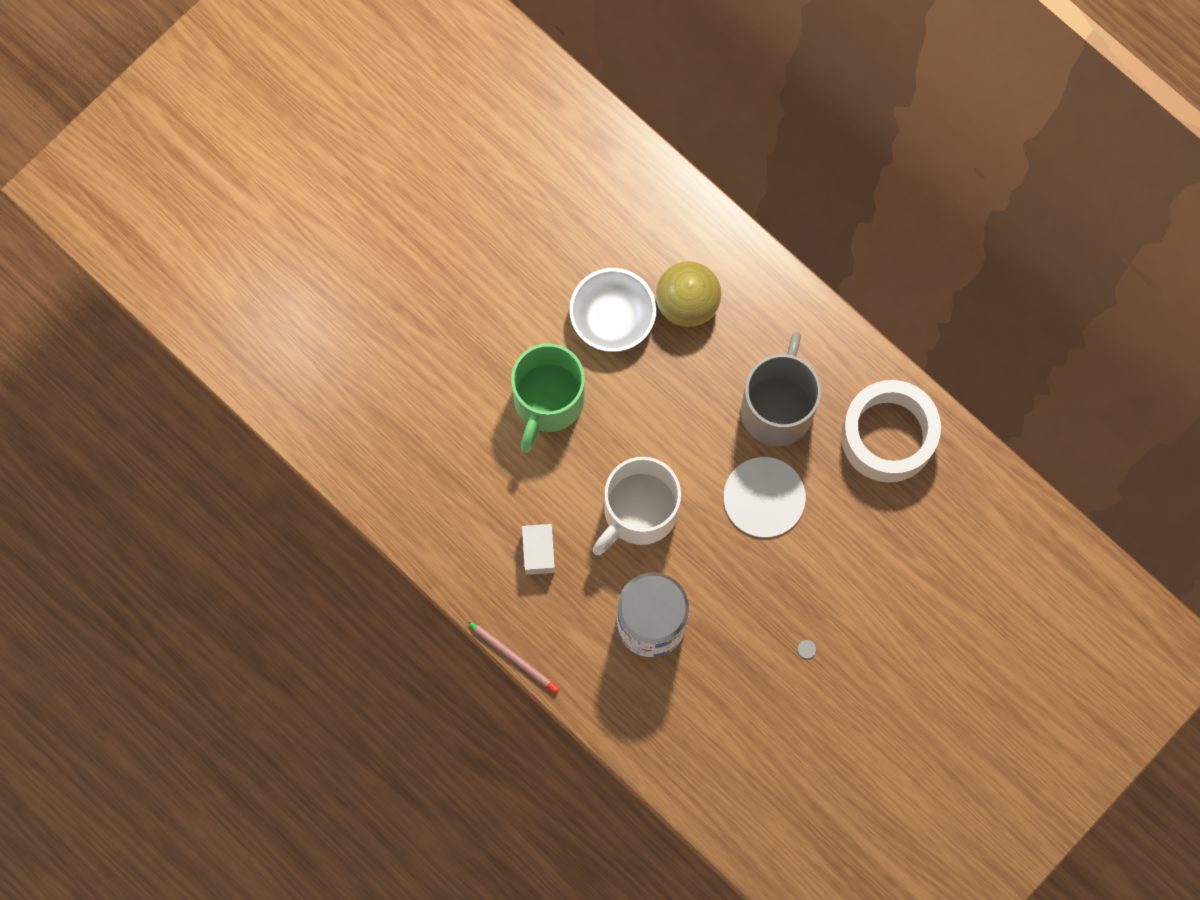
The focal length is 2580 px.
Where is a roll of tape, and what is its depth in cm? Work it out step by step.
Pixel: (902, 398)
Opposite edges: (868, 476), (913, 385)
Apparent size = √((913 - 868)² + (476 - 385)²) = 102 px
True size ≈ 11.1 cm
Depth = focal length · true size / apparent size = 2580 · 11.1 / 102 = 280.8 cm
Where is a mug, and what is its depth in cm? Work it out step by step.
Pixel: (547, 390)
Opposite edges: (542, 344), (555, 430)
Apparent size = √((555 - 542)² + (430 - 344)²) = 87 px
True size ≈ 9.4 cm
Depth = focal length · true size / apparent size = 2580 · 9.4 / 87 = 278.8 cm
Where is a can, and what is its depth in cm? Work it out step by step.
Pixel: (652, 614)
Opposite edges: (617, 615), (688, 615)
Apparent size = 688 - 617 = 71 px
True size ≈ 7.3 cm
Depth = focal length · true size / apparent size = 2580 · 7.3 / 71 = 265.3 cm
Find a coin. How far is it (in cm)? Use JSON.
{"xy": [806, 649], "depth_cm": 277.0}
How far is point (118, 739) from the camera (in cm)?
365.9
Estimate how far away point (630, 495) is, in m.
2.805
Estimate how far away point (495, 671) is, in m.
3.682
